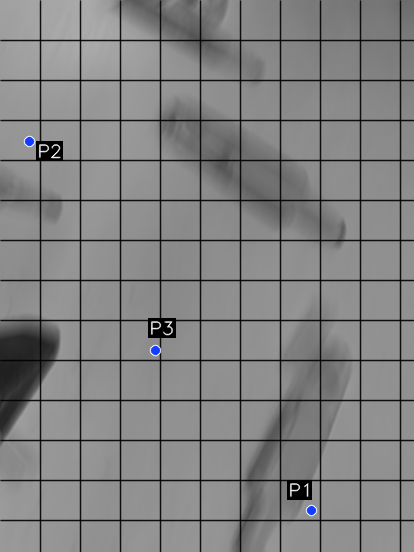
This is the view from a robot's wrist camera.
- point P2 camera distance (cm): 31.3
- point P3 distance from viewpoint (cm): 32.8
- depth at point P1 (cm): 35.5
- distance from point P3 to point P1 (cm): 10.9
